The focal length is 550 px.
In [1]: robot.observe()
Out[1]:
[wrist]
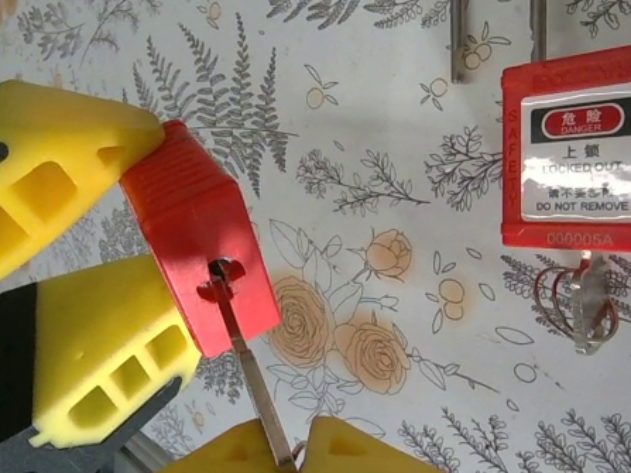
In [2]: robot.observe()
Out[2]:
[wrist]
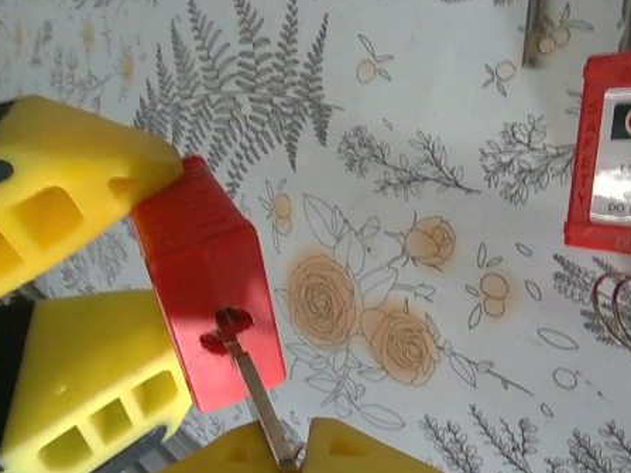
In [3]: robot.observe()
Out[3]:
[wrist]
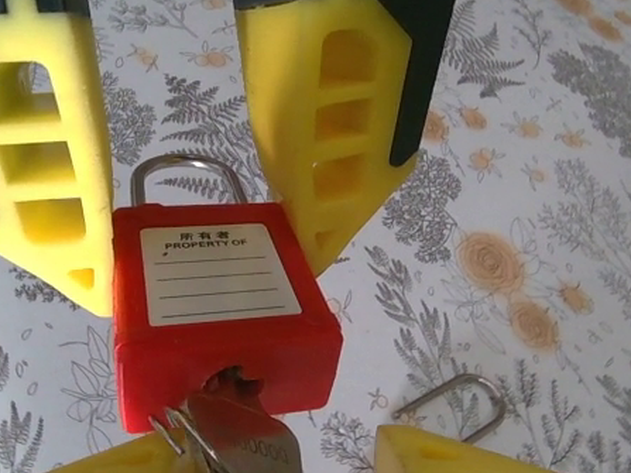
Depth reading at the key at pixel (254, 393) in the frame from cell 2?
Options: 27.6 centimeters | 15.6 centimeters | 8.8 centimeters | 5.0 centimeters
8.8 centimeters
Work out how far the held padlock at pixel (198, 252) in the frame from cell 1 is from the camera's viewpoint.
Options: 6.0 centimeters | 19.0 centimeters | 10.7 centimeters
10.7 centimeters
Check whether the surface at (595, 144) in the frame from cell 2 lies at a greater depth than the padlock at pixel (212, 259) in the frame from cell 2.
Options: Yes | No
Yes
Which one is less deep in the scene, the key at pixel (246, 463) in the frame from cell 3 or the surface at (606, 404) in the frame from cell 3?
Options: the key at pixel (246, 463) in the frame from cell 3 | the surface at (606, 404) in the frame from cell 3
the key at pixel (246, 463) in the frame from cell 3
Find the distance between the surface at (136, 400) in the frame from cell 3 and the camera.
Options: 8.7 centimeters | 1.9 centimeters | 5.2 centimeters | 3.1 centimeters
8.7 centimeters
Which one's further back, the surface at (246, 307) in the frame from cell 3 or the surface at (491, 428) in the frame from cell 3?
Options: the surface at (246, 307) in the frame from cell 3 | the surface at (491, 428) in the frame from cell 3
the surface at (491, 428) in the frame from cell 3
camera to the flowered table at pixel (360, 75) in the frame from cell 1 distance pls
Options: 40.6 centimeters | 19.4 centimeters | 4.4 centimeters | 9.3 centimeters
19.4 centimeters
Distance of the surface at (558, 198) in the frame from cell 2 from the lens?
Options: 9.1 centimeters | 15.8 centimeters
15.8 centimeters
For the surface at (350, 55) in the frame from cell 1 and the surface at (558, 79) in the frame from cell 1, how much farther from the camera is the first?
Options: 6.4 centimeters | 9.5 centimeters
6.4 centimeters
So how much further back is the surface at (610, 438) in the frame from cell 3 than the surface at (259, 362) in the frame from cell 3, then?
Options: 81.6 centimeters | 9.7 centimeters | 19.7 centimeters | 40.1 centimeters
19.7 centimeters
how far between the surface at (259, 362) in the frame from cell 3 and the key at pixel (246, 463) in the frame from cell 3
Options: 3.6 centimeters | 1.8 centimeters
1.8 centimeters
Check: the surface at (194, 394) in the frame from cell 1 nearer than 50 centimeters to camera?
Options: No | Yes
Yes
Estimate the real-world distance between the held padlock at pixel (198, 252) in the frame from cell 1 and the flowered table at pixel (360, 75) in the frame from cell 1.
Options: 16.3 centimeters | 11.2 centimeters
11.2 centimeters
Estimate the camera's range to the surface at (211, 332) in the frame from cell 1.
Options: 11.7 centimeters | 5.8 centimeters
11.7 centimeters
